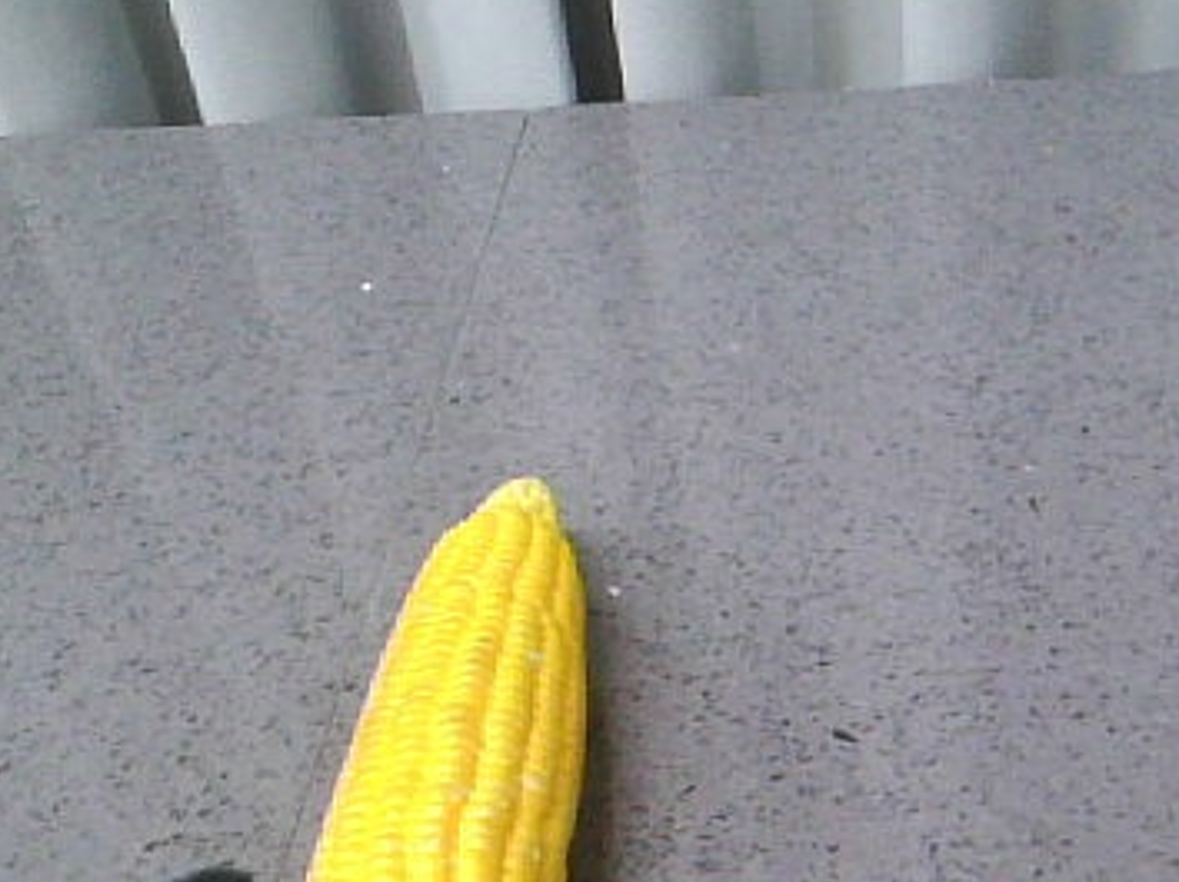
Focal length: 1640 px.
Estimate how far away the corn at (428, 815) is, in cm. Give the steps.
Physical size: about 4.4 cm
Endpoints: (335, 800), (568, 839)
Size in the image = sqrt((568 - 335)^2 + (839 - 800)^2) = 236 px
Depth = focal length * physical size / size in the image = 1640 * 4.4 / 236 = 30.6 cm
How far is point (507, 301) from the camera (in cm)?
54.5
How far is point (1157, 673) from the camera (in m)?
0.388
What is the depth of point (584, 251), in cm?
56.8
